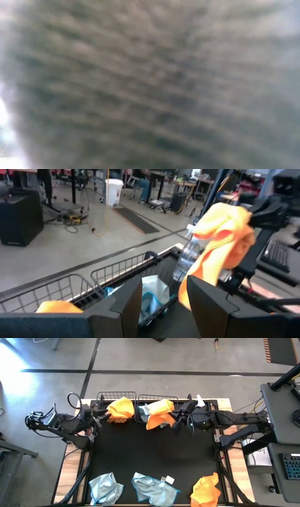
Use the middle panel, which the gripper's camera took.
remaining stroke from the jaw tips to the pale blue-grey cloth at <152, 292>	322 mm
